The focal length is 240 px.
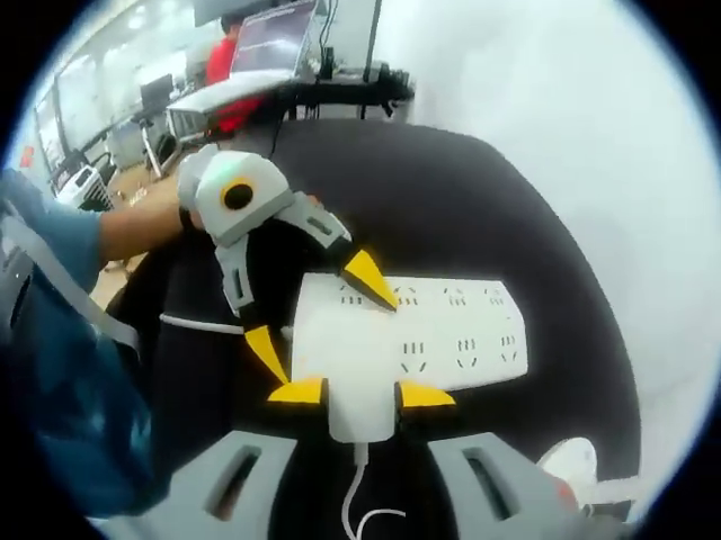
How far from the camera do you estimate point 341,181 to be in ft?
1.090

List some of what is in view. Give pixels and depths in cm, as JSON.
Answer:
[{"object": "dark table", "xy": [472, 203], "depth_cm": 34.6}, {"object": "power strip", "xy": [450, 332], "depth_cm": 17.6}, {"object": "blocky white plug", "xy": [355, 383], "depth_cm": 14.0}]

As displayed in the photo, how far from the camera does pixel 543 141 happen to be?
0.389 meters

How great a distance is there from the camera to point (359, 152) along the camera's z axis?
1.312 feet

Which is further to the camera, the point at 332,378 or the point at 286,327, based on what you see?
the point at 286,327

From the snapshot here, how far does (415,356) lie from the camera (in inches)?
6.45

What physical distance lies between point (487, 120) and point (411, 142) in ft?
1.200

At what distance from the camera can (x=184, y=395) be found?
14.2 cm

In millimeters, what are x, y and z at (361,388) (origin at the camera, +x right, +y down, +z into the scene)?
(-1, 73, 136)

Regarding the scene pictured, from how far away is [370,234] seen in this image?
0.273 m

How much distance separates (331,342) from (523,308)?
0.227 m

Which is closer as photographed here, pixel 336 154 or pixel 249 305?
pixel 249 305

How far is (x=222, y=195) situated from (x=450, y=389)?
0.221 meters

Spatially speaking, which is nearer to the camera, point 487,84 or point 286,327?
point 286,327

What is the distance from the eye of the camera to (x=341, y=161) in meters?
0.372

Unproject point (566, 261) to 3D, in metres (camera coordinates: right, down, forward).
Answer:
(0.357, -0.018, 0.304)

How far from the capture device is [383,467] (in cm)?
13.7

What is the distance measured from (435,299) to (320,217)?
0.116 m
